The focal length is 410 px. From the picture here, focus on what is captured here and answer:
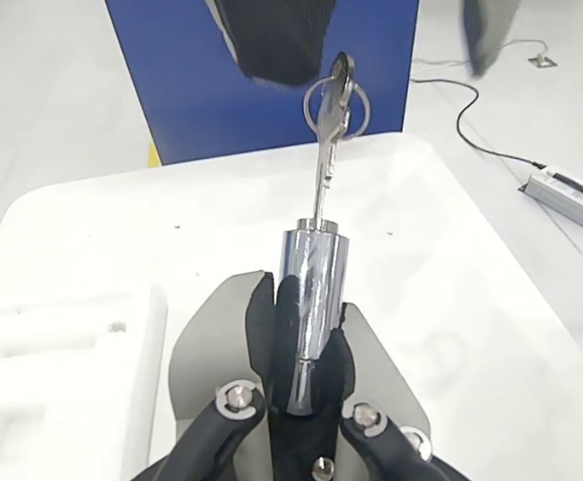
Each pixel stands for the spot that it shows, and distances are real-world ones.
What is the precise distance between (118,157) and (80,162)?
0.163 meters

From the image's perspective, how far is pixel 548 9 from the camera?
9.344 feet

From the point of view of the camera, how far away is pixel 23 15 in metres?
3.494

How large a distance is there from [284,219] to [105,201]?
0.251m

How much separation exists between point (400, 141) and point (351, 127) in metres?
0.095

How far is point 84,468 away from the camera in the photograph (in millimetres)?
264

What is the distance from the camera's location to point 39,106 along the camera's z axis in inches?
88.98

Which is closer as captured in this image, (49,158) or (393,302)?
(393,302)

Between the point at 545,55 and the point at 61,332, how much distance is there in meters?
2.761

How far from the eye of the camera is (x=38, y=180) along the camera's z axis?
174.9 centimetres

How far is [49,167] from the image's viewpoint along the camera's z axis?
5.969 feet

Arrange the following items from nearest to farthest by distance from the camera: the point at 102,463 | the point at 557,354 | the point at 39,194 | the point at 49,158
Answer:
the point at 102,463 → the point at 557,354 → the point at 39,194 → the point at 49,158

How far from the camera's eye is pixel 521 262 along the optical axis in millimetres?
1254

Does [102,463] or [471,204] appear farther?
[471,204]

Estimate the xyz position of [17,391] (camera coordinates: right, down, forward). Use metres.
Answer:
(-0.227, 0.122, 0.320)

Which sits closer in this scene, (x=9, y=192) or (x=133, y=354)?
(x=133, y=354)

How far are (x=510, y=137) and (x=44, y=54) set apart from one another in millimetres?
2810

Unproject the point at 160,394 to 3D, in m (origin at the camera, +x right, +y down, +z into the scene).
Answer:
(-0.116, 0.134, 0.345)

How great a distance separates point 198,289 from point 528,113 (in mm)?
1993

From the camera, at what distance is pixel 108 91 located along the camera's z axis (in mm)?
2309

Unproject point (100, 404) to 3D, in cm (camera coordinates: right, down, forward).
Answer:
(-14.9, 12.6, 30.2)

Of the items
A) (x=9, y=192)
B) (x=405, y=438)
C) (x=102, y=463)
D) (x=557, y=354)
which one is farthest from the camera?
(x=9, y=192)

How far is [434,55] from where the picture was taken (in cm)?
242.1
